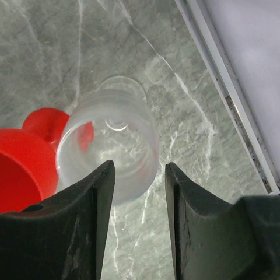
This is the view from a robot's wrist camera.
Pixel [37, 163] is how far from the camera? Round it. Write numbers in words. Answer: Sixteen centimetres.
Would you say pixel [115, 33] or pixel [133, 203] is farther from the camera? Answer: Pixel [133, 203].
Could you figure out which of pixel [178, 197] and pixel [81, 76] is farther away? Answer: Pixel [81, 76].
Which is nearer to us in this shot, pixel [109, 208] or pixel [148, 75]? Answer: Pixel [109, 208].
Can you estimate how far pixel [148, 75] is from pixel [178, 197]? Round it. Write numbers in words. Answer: Twenty-three centimetres.
